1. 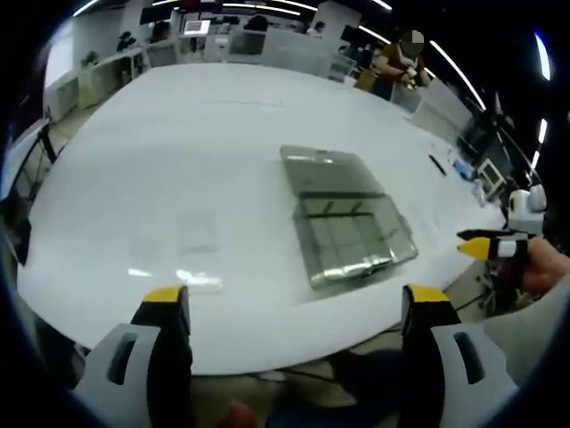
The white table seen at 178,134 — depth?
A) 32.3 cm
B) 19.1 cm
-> A
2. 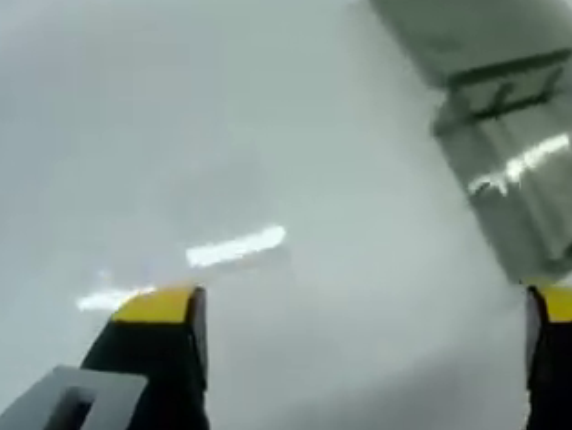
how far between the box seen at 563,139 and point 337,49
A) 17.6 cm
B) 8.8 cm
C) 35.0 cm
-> A
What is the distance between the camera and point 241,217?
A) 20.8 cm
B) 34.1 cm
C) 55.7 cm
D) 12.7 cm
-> A
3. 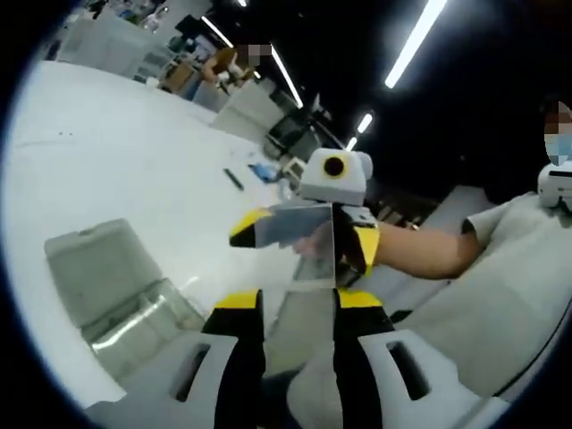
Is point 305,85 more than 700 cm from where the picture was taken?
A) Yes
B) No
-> B
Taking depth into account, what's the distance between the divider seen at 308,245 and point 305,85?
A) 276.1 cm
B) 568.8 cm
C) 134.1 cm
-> B
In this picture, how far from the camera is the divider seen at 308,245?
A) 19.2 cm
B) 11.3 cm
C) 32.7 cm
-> B
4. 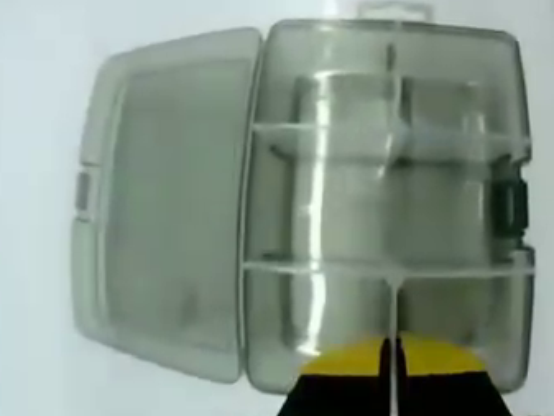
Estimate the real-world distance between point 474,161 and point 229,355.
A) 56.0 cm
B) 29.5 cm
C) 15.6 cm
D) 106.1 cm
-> C
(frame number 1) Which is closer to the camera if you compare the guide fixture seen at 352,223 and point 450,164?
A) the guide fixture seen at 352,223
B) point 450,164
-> A
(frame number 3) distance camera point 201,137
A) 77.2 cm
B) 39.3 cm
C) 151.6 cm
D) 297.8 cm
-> A
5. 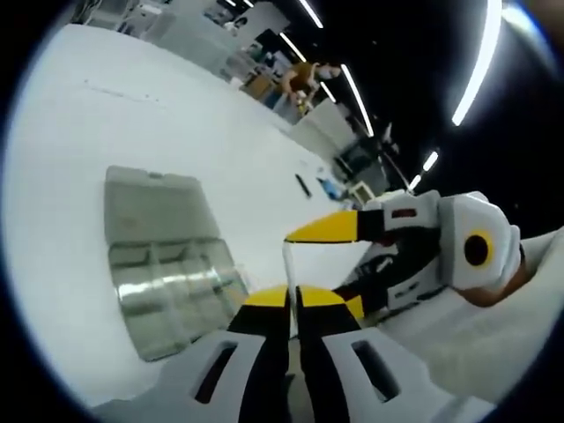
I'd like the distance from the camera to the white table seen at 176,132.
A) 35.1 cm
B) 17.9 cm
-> A
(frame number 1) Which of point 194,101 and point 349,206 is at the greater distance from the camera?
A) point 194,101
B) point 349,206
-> A
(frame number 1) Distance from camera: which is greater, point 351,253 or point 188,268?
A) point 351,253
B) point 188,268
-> A
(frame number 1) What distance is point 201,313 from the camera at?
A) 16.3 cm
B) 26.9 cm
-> A
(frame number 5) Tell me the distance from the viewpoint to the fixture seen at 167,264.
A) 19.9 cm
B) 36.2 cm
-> A
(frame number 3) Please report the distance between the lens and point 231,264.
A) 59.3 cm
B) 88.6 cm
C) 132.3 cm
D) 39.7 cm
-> D
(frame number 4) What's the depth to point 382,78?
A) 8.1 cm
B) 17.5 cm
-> B
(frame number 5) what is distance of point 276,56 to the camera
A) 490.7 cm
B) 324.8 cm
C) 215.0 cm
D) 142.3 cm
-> B
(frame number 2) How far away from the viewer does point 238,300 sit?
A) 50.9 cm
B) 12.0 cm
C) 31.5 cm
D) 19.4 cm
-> D
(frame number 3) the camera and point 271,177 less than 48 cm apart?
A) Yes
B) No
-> B
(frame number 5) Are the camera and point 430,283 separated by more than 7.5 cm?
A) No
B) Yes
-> B
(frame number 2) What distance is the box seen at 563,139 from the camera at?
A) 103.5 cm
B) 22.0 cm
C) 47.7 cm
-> B
